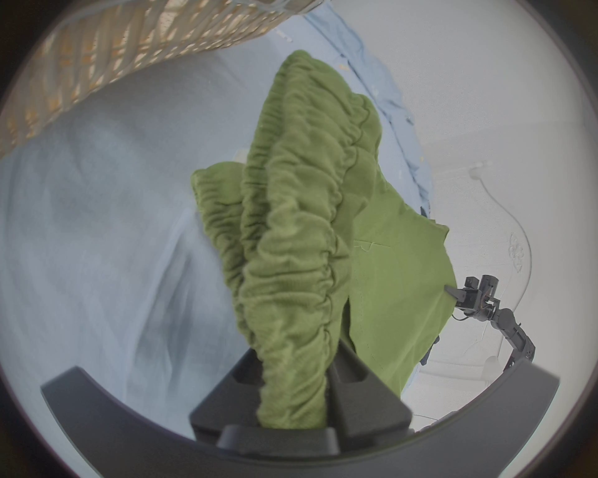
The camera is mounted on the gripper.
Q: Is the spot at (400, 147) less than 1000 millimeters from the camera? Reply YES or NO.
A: YES
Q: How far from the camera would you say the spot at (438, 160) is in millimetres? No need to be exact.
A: Roughly 1065 millimeters.
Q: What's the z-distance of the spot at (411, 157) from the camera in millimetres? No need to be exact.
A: I'd say 518 millimeters.
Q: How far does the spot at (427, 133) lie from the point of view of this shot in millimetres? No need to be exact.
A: The camera is 1120 millimeters from the spot at (427, 133).
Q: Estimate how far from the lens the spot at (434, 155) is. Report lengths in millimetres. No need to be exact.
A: It's roughly 1109 millimeters from the lens.
